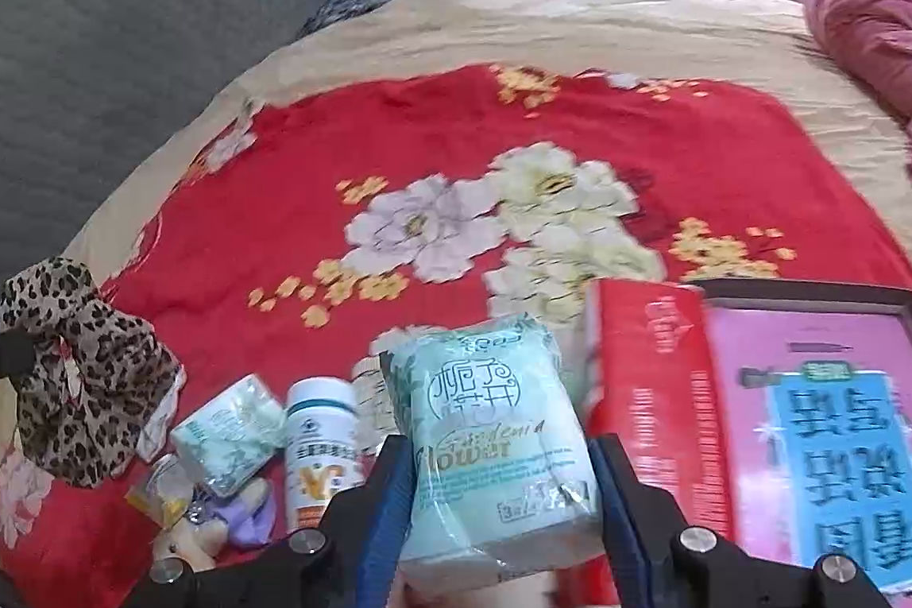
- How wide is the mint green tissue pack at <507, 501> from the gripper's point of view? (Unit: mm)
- ~40 millimetres
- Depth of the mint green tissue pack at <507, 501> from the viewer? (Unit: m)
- ~0.101 metres
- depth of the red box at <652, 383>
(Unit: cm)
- ~22.4 centimetres
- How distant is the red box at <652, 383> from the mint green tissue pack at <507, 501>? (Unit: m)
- ~0.142 metres
